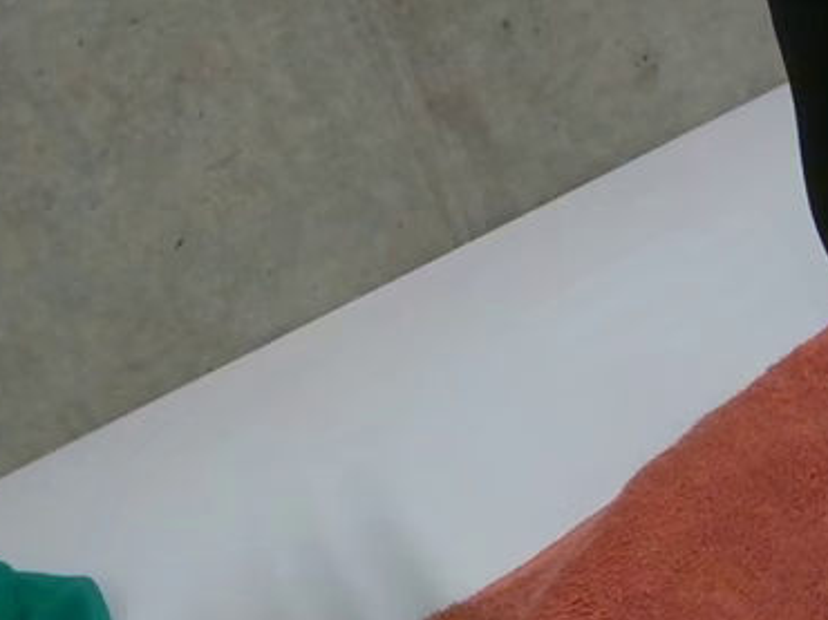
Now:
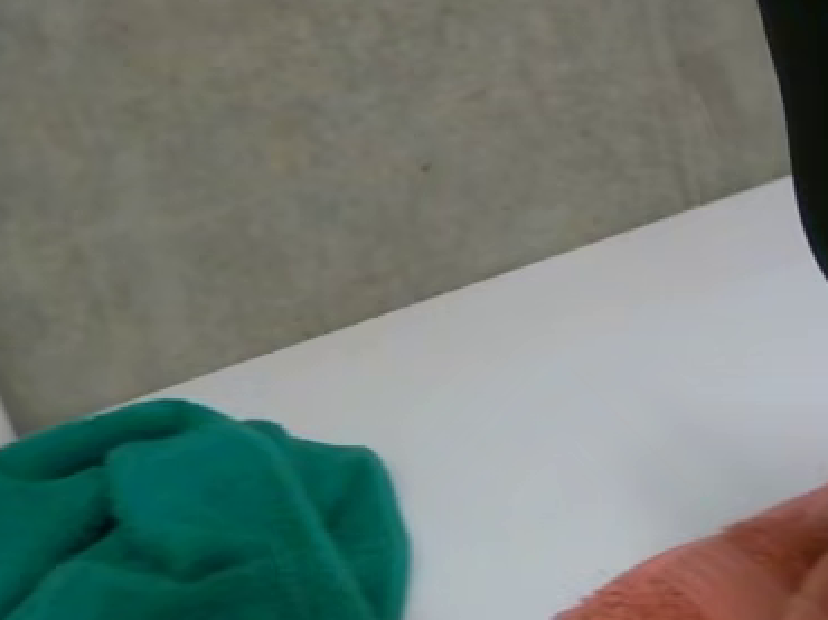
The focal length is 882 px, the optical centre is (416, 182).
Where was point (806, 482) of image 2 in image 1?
[504, 558]
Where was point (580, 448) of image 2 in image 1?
[305, 545]
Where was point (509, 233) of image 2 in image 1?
[278, 297]
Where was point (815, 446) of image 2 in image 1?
[518, 514]
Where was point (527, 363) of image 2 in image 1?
[276, 446]
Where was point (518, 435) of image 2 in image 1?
[249, 537]
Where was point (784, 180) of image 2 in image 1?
[546, 206]
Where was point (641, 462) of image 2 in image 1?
[358, 554]
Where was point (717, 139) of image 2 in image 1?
[476, 174]
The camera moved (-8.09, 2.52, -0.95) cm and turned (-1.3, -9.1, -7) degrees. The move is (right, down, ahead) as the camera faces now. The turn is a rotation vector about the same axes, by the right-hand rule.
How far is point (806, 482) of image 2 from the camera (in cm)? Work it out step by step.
Same point in image 1: (504, 558)
Lens distortion: small
With the camera's turn undone = (504, 558) rotated by (1.3, 9.1, 7) degrees = (600, 560)
Parallax in x = 600 - 806 = -206 px
Pixels from centre = 600 - 416 = 184 px
Depth = (focal length · move right - pixels from centre · move ahead) / parallax = (882 · (-8.09) - 184 · (-0.95)) / (-206) = (-7135.38 - (-174.8)) / (-206) = -6960.58 / (-206) = 33.8 cm
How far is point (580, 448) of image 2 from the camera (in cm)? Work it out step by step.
Same point in image 1: (305, 545)
Lens distortion: small
With the camera's turn undone = (305, 545) rotated by (1.3, 9.1, 7) degrees = (404, 511)
Parallax in x = 404 - 580 = -176 px
Pixels from centre = 404 - 416 = -12 px
Depth = (focal length · move right - pixels from centre · move ahead) / parallax = (882 · (-8.09) - (-12) · (-0.95)) / (-176) = (-7135.38 - 11.4) / (-176) = -7146.78 / (-176) = 40.6 cm
